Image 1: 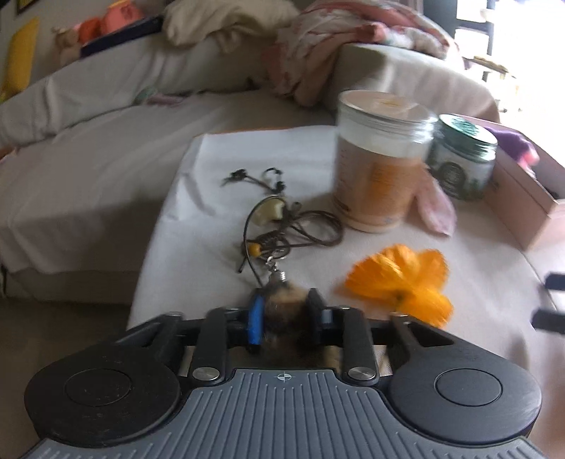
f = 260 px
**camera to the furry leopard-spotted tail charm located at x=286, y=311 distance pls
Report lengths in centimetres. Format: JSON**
{"estimate_cm": 12.3}

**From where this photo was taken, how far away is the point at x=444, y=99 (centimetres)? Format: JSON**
{"estimate_cm": 34.5}

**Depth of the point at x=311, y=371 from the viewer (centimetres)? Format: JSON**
{"estimate_cm": 6.2}

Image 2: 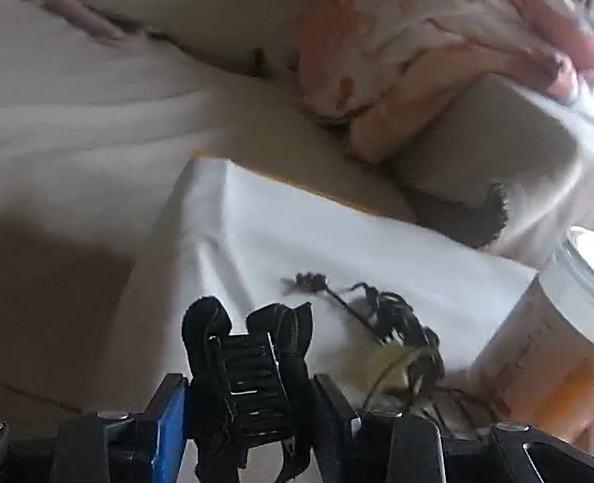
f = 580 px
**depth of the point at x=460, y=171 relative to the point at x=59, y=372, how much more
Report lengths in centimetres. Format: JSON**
{"estimate_cm": 14.5}

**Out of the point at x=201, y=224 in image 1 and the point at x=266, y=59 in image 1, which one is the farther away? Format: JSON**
{"estimate": "point at x=266, y=59 in image 1"}

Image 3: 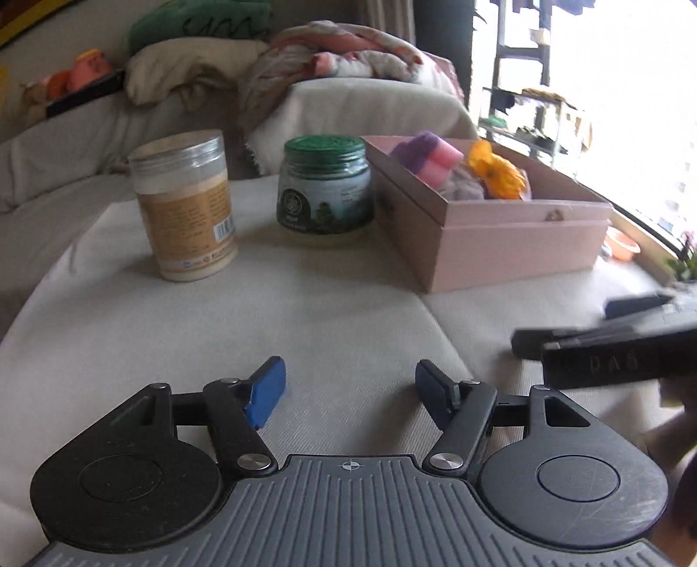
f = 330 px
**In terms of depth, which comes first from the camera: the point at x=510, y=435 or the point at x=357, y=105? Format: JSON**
{"estimate": "point at x=510, y=435"}

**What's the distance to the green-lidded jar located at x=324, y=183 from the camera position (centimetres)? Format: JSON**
{"estimate_cm": 23.8}

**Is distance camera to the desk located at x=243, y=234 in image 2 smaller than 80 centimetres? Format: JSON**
{"estimate": true}

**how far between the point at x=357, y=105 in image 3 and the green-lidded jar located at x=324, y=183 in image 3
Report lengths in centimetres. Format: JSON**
{"estimate_cm": 21.9}

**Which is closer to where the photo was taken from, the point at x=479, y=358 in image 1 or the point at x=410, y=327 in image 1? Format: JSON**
{"estimate": "point at x=479, y=358 in image 1"}

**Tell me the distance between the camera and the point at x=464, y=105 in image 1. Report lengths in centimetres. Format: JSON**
{"estimate_cm": 34.3}

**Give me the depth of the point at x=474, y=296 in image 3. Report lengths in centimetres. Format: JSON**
{"estimate_cm": 23.0}

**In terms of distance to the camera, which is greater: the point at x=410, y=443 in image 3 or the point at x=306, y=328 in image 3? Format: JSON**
{"estimate": "point at x=306, y=328 in image 3"}

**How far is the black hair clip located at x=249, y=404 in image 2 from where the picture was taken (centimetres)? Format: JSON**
{"estimate_cm": 12.6}

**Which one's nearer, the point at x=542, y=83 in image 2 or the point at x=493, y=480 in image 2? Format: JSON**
{"estimate": "point at x=493, y=480 in image 2"}

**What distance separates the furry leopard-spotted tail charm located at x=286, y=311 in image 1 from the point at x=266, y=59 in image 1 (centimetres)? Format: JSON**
{"estimate_cm": 88.5}

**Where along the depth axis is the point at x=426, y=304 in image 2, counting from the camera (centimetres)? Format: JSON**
{"estimate_cm": 36.7}

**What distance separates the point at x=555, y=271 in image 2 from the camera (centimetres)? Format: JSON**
{"estimate_cm": 26.6}

